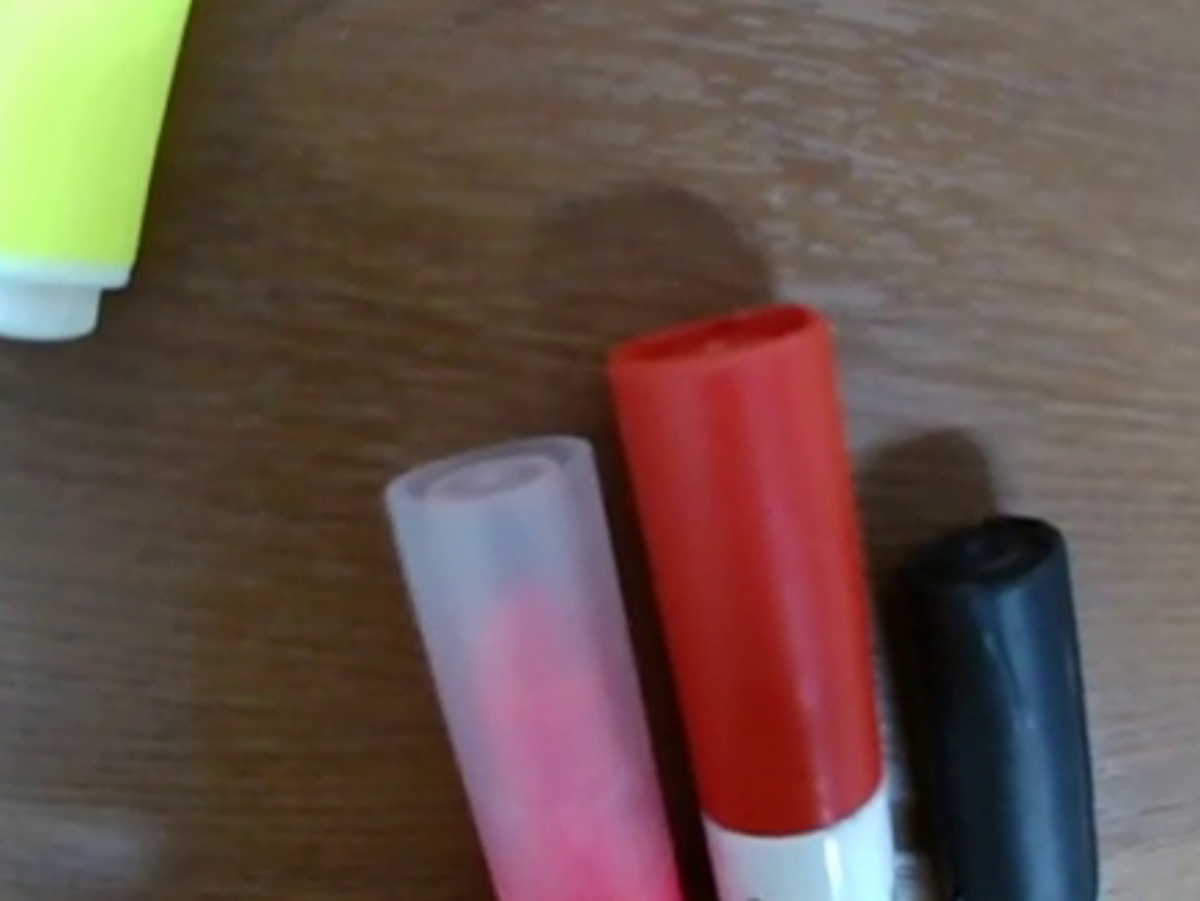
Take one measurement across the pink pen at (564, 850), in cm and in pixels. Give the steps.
Physical size ~ 1.5 cm
Endpoints: (486, 868), (668, 827)
Apparent size = sqrt((668 - 486)**2 + (868 - 827)**2) = 187 px
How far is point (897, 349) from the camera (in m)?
0.093
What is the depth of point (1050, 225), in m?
0.094
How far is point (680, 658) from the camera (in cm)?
8.3
